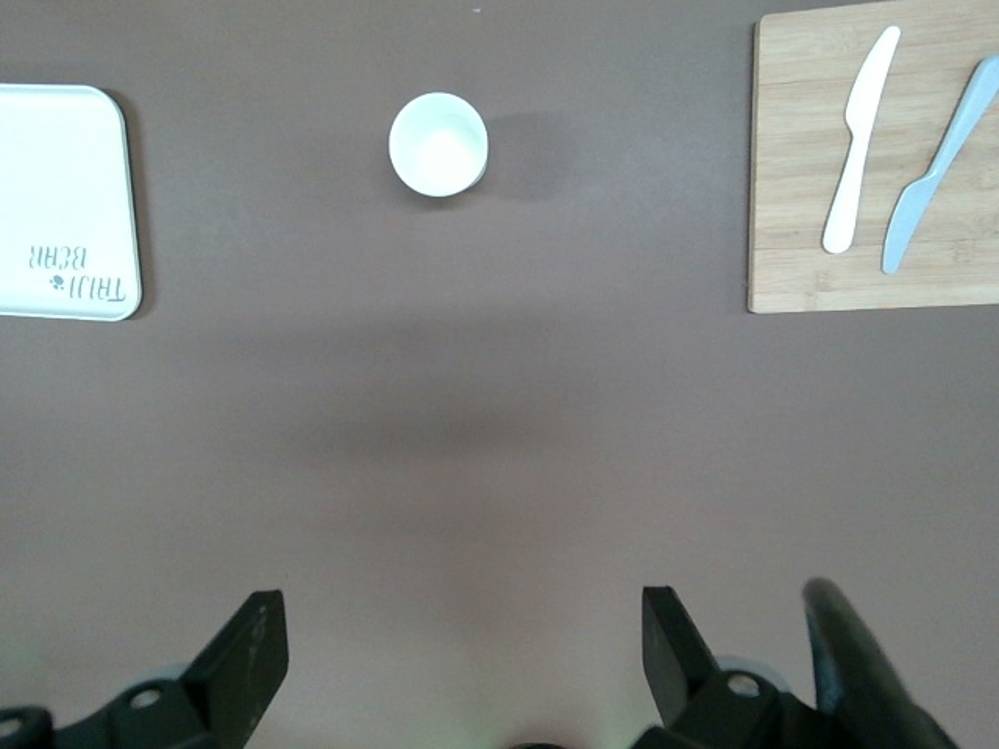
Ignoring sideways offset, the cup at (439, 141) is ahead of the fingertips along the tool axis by 362mm.
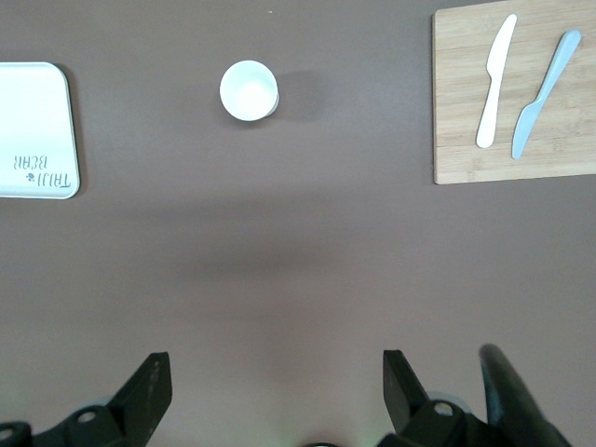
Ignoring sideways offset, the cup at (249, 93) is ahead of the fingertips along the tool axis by 376mm.
